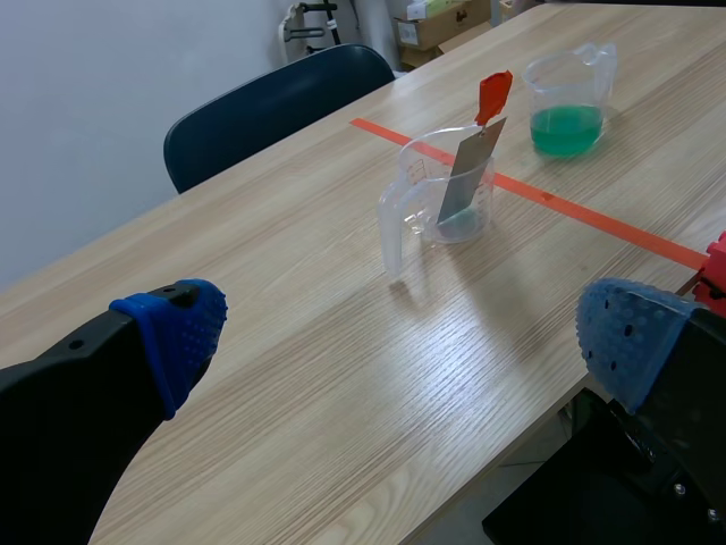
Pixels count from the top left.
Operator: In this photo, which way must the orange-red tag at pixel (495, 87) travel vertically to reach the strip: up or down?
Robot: down
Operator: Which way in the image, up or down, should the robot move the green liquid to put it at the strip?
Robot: down
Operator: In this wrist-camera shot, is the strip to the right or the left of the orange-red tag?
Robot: right
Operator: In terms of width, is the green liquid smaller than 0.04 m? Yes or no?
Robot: no
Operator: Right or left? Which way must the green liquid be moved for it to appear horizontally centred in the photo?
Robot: left
